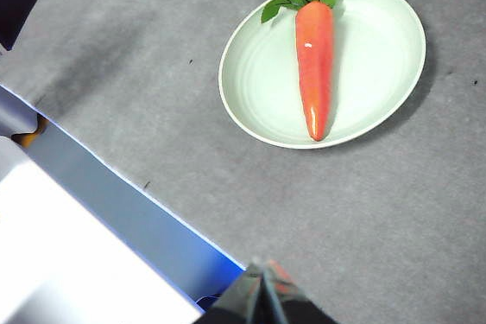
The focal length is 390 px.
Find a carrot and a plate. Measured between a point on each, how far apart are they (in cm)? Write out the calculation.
Carrot: at (312, 4), depth: about 38.0 cm
Plate: at (380, 34), depth: about 39.0 cm
Offset across the image: about 7.3 cm
Depth offset = 39.0 - 38.0 = 1.0 cm
Total distance = sqrt(offset across the image^2 + depth offset^2) = sqrt(7.3^2 + 1.0^2) = 7.4 cm
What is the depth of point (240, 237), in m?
0.358
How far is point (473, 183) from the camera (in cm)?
31.7
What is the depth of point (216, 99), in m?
0.427
